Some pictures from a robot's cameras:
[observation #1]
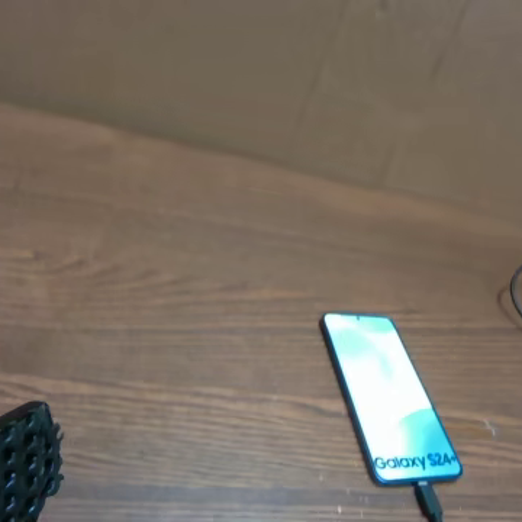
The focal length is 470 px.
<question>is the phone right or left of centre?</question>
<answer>Right.</answer>
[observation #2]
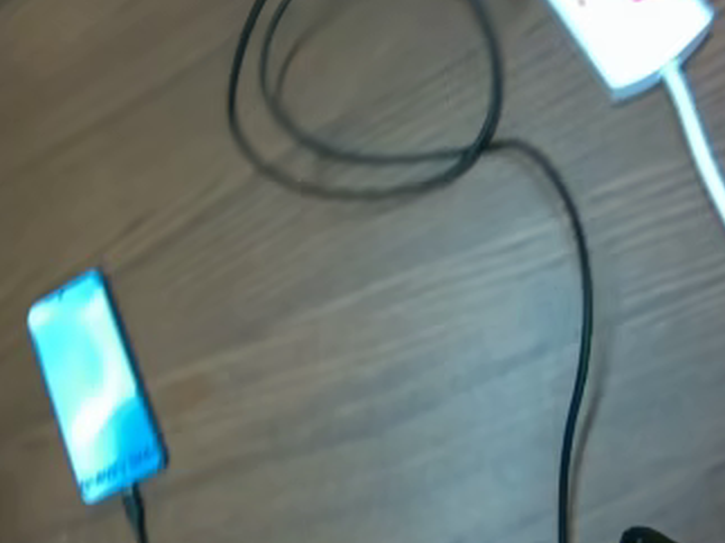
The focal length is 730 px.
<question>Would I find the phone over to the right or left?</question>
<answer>Left.</answer>
